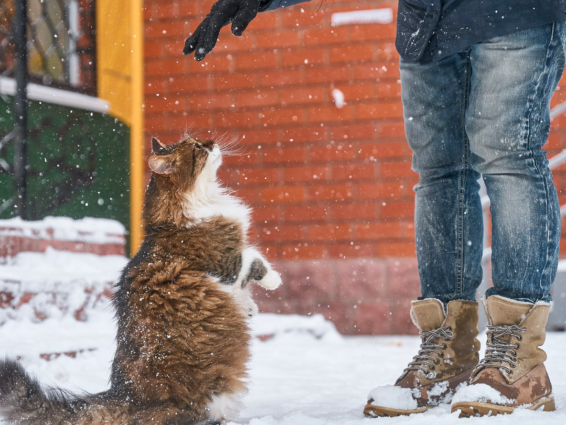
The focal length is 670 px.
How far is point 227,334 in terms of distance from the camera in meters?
1.75

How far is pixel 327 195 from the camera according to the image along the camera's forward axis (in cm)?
524

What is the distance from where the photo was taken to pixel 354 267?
5042 millimetres

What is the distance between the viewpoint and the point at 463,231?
80.4 inches

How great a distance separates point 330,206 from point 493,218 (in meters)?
3.34

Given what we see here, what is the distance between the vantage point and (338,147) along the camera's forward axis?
5225 millimetres

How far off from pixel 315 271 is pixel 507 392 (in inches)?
135

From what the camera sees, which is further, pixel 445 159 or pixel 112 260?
pixel 112 260

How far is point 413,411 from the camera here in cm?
187

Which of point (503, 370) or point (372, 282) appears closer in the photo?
point (503, 370)

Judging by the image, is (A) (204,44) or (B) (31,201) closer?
(A) (204,44)

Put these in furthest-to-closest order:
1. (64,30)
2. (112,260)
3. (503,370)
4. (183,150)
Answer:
1. (64,30)
2. (112,260)
3. (183,150)
4. (503,370)

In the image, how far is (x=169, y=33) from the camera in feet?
18.3

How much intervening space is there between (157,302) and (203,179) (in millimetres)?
641

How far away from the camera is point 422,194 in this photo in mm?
2078

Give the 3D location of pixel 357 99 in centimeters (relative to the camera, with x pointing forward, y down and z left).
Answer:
(518, -86, -57)

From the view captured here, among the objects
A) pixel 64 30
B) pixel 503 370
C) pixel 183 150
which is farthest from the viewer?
pixel 64 30

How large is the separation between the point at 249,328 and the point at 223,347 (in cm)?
13

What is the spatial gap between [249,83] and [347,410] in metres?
3.72

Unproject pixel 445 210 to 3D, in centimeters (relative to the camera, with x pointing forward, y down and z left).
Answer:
(204, -1, -48)

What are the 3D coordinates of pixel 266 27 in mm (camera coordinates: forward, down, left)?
(5343, -1463, 133)

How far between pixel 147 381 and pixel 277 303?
141 inches

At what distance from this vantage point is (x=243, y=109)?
17.7 feet
